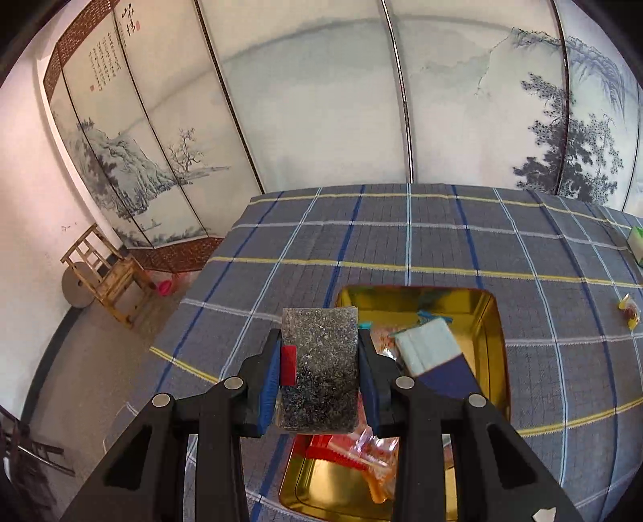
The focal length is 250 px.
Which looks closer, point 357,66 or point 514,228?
point 514,228

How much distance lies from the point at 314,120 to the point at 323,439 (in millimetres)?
707

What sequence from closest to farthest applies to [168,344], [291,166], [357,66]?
[168,344] < [357,66] < [291,166]

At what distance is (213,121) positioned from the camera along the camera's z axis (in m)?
0.665

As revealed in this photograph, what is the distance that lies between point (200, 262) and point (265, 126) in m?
1.000

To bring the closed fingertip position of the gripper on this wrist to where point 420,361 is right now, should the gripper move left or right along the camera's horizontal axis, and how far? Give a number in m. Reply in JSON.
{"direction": "right", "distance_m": 0.093}

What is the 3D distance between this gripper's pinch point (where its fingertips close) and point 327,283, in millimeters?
223

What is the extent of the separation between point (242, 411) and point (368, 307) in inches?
9.66

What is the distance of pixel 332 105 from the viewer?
0.553 metres

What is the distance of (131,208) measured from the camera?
3.656 feet

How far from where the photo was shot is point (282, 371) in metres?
0.107

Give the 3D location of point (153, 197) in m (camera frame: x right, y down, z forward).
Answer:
(-0.879, -0.399, 1.046)

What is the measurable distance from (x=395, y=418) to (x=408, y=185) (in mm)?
538

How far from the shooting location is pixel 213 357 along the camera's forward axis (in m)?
0.302

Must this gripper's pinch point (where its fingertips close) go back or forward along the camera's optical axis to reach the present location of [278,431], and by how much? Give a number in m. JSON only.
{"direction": "forward", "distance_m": 0.087}

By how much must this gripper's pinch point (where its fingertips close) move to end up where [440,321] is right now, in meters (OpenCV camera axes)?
(0.121, 0.013, 0.094)

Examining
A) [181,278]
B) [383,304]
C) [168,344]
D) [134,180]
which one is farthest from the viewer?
[181,278]

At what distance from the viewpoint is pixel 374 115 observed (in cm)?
54.4

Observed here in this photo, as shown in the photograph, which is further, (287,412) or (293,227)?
(293,227)

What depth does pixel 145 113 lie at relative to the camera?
2.299 feet

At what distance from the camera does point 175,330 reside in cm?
35.3

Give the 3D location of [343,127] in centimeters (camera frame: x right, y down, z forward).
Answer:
(6.3, -39.9, 59.5)

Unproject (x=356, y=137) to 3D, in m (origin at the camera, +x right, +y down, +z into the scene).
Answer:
(0.101, -0.374, 0.606)

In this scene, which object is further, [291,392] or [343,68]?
[343,68]

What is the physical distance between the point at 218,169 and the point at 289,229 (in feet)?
1.870

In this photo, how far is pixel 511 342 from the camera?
0.218 metres

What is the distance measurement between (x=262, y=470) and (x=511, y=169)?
0.842 meters
